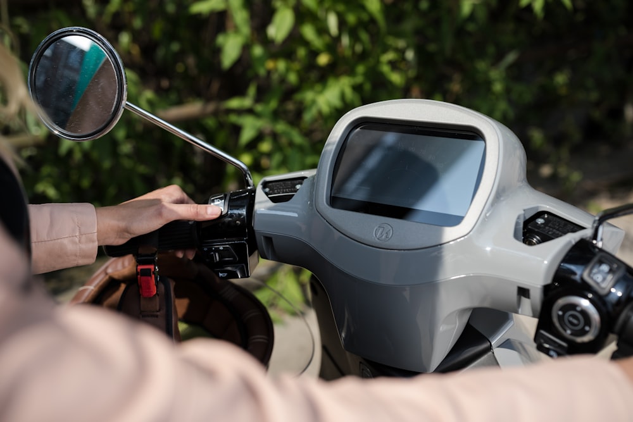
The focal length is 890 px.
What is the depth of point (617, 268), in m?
0.780
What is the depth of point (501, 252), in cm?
82.0
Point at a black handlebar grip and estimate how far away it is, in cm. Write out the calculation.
Pixel: (160, 239)
Edges: (106, 252), (197, 230)
Size in pixels = √((197 - 106)² + (252 - 230)²) = 94 px
Actual size ≈ 10.2 cm
Depth = focal length · actual size / size in pixels = 890 · 10.2 / 94 = 96.6 cm
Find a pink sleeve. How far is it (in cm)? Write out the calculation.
Pixel: (62, 236)
Edges: (32, 262), (94, 207)
Size in pixels = √((94 - 32)² + (262 - 207)²) = 83 px
Actual size ≈ 8.5 cm
Depth = focal length · actual size / size in pixels = 890 · 8.5 / 83 = 91.1 cm
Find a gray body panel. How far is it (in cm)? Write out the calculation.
Pixel: (421, 257)
Edges: (264, 257), (621, 231)
Size in pixels = √((621 - 264)² + (257 - 231)²) = 358 px
Actual size ≈ 35.0 cm
Depth = focal length · actual size / size in pixels = 890 · 35.0 / 358 = 87.0 cm
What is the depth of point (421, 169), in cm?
89.5
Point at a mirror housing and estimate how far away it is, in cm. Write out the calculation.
Pixel: (78, 84)
Edges: (64, 28), (90, 138)
Size in pixels = √((90 - 64)² + (138 - 28)²) = 113 px
Actual size ≈ 12.1 cm
Depth = focal length · actual size / size in pixels = 890 · 12.1 / 113 = 95.3 cm
